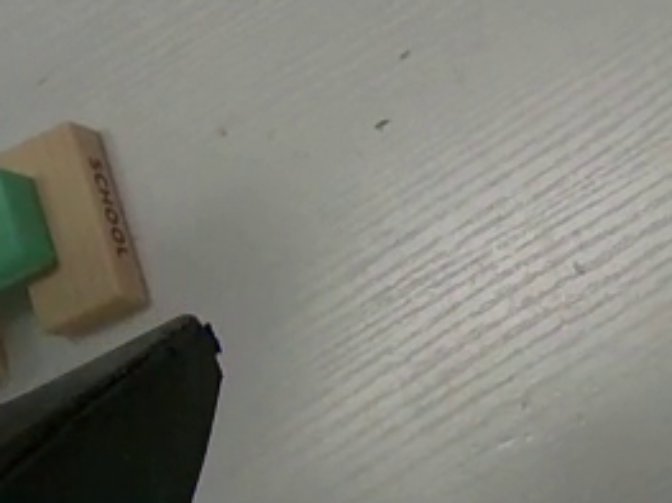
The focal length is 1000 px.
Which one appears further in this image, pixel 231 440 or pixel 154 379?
pixel 231 440

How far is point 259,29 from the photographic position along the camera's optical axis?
1.046 ft

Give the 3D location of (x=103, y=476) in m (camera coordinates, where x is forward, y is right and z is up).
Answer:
(0.116, -0.025, -0.025)

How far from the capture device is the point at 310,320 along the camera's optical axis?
301mm

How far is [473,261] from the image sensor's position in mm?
283

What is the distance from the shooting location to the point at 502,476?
0.273 metres

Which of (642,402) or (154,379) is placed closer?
(154,379)

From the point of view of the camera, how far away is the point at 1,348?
33.7cm

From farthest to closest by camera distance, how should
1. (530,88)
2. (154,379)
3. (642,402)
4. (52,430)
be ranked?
(530,88) > (642,402) > (154,379) > (52,430)

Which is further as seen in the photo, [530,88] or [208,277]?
[208,277]

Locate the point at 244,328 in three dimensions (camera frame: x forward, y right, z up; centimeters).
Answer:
(30.9, -2.6, -2.3)

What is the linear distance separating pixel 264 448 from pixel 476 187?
9.8cm

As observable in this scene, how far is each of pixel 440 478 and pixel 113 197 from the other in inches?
5.28

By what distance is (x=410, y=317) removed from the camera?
289 millimetres

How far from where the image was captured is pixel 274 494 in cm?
29.8

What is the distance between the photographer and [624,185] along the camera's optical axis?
269 mm

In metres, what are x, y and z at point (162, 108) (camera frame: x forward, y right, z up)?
(0.328, -0.053, 0.045)

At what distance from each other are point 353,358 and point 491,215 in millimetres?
57

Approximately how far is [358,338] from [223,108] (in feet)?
0.278

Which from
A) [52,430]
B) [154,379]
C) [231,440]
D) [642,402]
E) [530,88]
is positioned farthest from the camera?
[231,440]

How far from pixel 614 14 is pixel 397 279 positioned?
0.099m

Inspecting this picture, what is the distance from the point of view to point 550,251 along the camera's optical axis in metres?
0.275

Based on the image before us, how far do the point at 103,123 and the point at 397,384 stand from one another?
0.423ft
